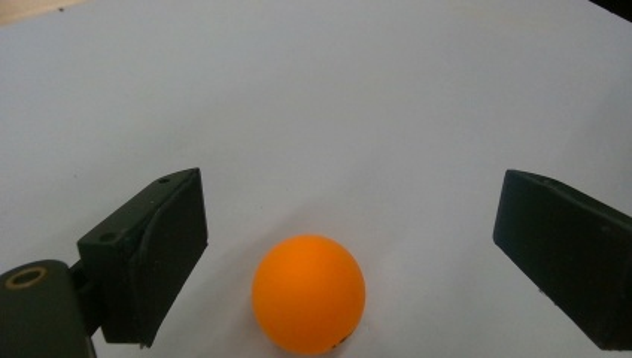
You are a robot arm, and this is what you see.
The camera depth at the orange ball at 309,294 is 10.2cm.
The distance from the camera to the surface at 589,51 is 27.2cm.
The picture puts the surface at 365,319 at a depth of 13.4cm.
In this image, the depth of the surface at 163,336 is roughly 12.0cm.
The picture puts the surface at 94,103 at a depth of 16.8cm.
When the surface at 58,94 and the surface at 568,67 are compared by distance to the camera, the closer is the surface at 58,94.
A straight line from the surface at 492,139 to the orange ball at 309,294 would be 16.2cm long.
